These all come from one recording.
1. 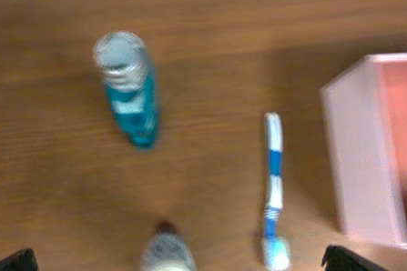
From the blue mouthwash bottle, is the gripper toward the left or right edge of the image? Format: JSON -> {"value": "right"}
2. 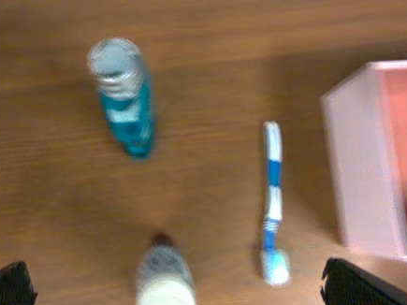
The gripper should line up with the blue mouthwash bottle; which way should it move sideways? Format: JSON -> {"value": "left"}
